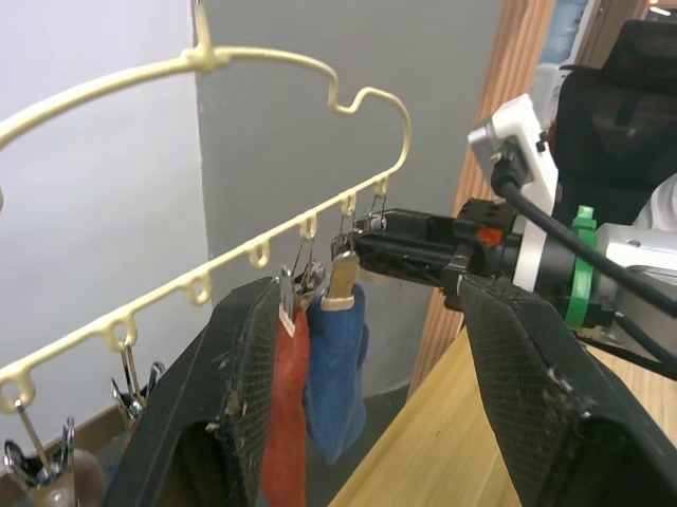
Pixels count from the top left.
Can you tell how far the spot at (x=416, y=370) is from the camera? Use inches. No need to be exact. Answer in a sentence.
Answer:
That's 23 inches.
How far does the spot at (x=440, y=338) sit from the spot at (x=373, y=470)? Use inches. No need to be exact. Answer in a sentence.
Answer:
It's about 9 inches.
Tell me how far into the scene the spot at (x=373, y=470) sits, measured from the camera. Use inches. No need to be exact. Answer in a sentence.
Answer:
Its depth is about 15 inches.
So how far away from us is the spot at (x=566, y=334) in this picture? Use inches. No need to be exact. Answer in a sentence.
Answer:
Its depth is about 3 inches.
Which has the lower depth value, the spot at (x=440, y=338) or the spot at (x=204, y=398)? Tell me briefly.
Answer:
Looks like the spot at (x=204, y=398).
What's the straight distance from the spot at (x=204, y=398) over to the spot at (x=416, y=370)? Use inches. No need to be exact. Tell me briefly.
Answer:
About 22 inches apart.
